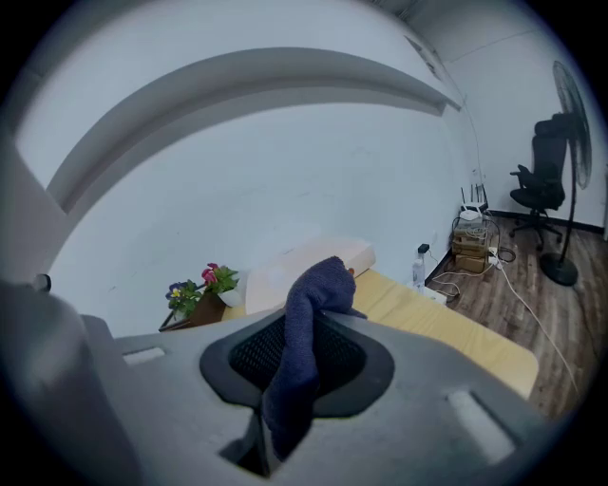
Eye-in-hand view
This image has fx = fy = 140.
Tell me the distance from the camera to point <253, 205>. The depth is 457 millimeters.
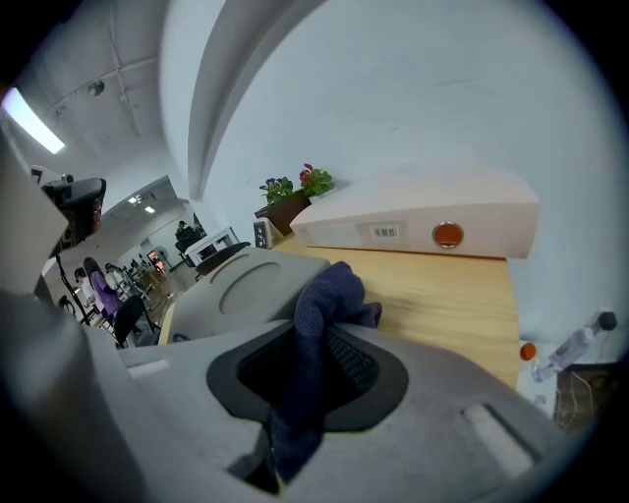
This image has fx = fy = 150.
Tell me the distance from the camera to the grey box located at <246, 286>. The depth is 154 millimeters.
